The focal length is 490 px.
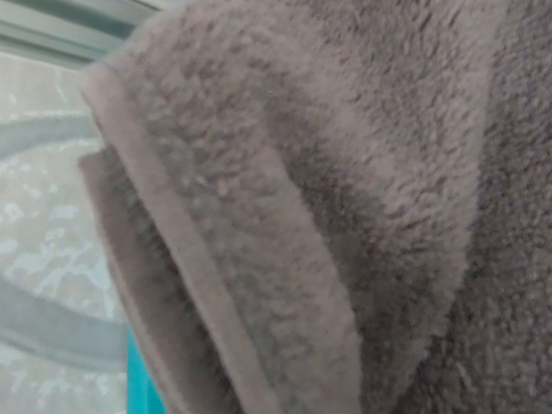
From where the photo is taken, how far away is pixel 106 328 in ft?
0.864

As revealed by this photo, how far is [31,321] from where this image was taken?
0.237m

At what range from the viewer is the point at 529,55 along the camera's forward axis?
0.087 metres

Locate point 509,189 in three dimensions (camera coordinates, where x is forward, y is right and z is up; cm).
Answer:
(8.6, 4.1, 0.3)

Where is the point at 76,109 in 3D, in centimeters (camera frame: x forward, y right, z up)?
(26.6, -10.8, 5.0)

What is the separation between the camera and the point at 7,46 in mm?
237

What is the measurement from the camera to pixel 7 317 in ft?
0.754

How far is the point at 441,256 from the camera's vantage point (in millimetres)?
88

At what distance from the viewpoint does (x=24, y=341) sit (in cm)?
23.4

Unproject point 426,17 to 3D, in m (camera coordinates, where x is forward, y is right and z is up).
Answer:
(0.092, 0.029, 0.034)

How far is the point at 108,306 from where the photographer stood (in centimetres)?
26.6

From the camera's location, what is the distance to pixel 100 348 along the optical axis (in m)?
0.260
